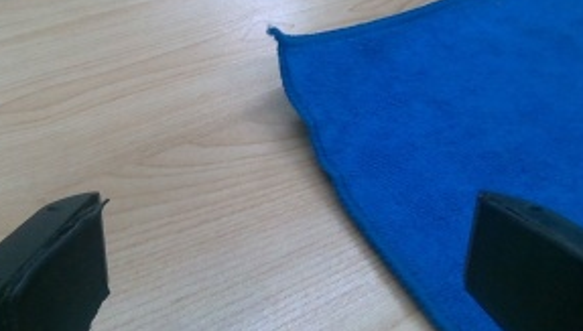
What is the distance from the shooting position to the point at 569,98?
237 millimetres

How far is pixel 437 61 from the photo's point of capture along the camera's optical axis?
0.783ft

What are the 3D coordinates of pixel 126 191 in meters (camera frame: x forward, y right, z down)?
(0.165, -0.064, 0.010)

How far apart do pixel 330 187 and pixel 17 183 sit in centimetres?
12.3

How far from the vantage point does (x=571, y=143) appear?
0.217 meters

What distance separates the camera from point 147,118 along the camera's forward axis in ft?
0.620

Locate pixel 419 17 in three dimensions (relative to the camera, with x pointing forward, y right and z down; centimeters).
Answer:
(26.0, 7.0, -8.2)

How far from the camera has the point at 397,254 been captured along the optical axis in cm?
16.6

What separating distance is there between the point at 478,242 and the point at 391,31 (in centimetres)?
17.3

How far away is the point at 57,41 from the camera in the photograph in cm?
20.9

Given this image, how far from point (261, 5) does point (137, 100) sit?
9.8 cm

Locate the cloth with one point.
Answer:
[500, 98]

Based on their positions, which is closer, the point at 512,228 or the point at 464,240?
the point at 512,228

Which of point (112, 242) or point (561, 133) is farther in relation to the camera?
point (561, 133)

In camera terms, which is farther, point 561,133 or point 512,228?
point 561,133

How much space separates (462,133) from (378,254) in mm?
78

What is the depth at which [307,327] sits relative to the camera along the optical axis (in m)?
0.146

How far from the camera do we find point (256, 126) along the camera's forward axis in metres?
0.196
